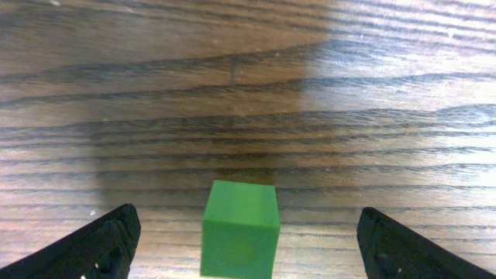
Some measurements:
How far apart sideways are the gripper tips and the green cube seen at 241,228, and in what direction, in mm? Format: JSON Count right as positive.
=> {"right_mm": -2}
